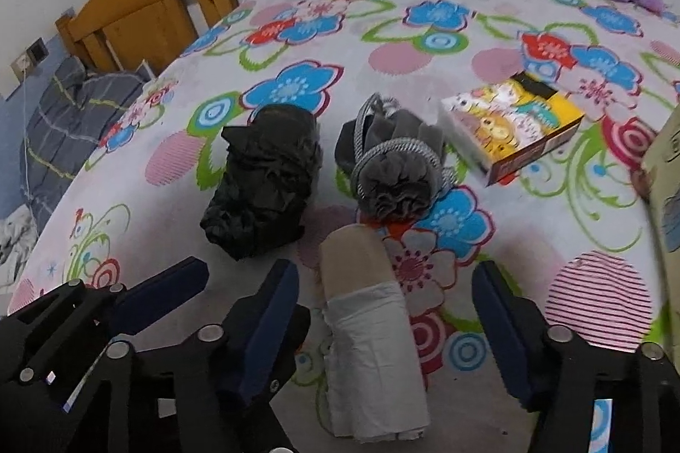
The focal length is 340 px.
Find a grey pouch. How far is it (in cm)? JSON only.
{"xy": [395, 161], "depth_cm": 14.2}
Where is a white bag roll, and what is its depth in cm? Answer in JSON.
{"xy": [373, 358], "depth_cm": 10.9}
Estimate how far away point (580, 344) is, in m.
0.07
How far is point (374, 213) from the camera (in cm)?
15.2
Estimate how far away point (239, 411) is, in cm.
6.2
